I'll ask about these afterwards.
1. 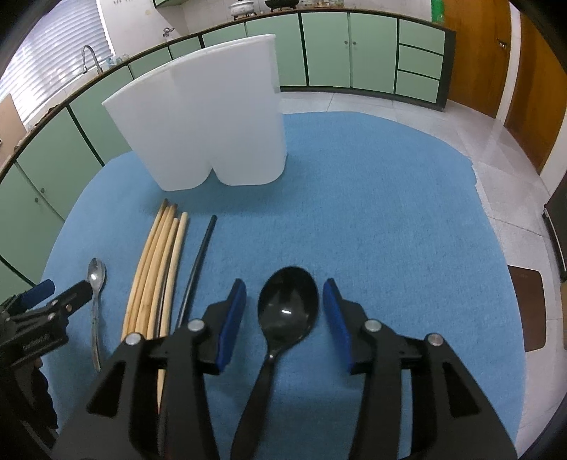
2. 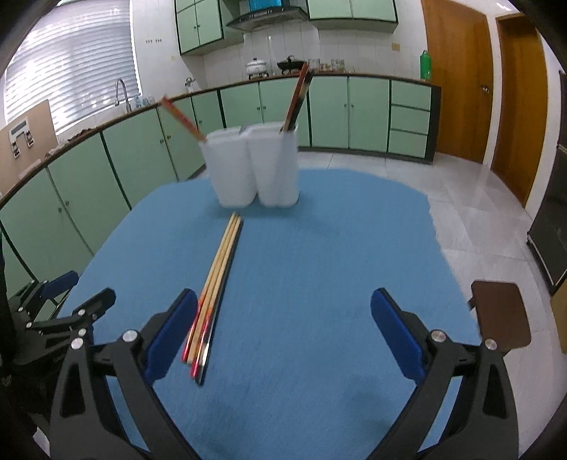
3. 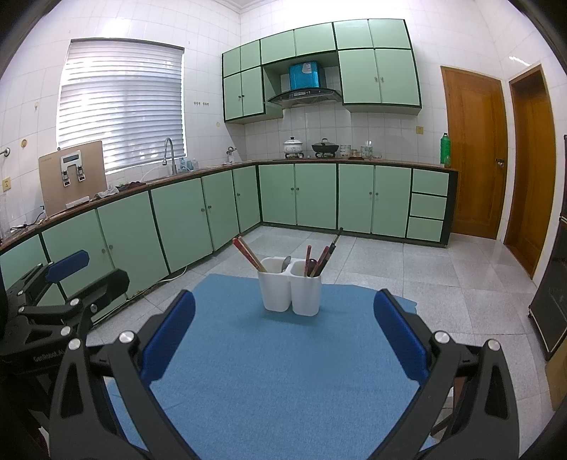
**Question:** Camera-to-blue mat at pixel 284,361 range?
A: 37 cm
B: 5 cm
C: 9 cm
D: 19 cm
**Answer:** A

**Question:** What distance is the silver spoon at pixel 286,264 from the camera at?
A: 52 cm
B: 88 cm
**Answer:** A

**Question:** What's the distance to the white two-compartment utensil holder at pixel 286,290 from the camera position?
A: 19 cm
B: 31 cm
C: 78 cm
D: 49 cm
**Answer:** D

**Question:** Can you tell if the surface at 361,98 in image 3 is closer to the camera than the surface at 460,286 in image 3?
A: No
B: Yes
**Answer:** A

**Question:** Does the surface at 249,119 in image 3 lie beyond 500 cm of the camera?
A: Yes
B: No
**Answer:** B

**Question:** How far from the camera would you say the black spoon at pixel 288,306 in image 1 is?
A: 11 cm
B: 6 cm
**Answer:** A

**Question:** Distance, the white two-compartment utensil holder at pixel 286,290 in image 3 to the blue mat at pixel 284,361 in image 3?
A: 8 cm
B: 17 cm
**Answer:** B

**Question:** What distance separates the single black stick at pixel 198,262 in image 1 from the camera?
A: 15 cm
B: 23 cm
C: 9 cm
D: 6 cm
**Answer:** A

